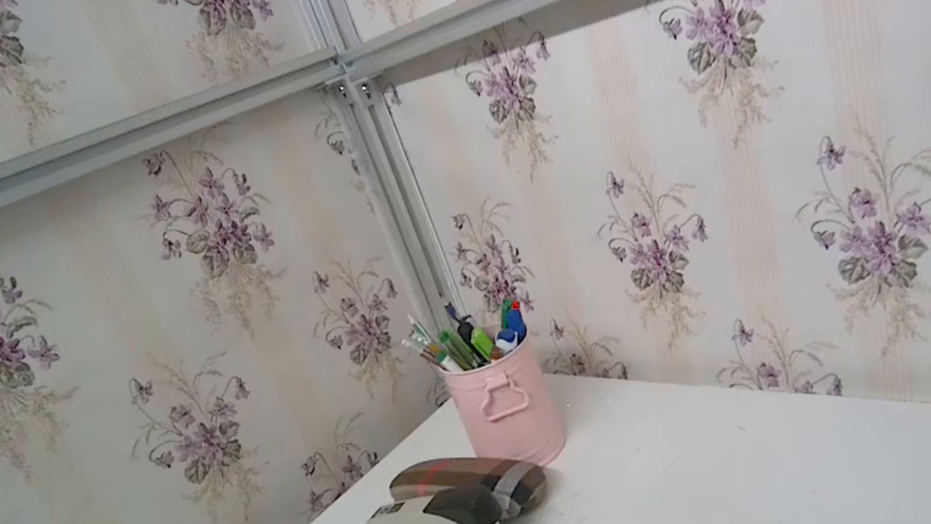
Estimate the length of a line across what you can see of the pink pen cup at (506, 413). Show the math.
Actual size ≈ 8.5 cm
Edge pixels: (465, 430), (550, 396)
Apparent size = √((550 - 465)² + (430 - 396)²) = 92 px
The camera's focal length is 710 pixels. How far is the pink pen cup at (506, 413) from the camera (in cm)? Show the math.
Depth = focal length × actual size / apparent size = 710 × 8.5 / 92 = 65.6 cm
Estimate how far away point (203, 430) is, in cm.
72.7
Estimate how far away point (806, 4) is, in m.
0.541
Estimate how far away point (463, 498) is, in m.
0.579
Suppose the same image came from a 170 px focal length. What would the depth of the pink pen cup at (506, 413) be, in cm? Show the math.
Depth = focal length × actual size / apparent size = 170 × 8.5 / 92 = 15.7 cm
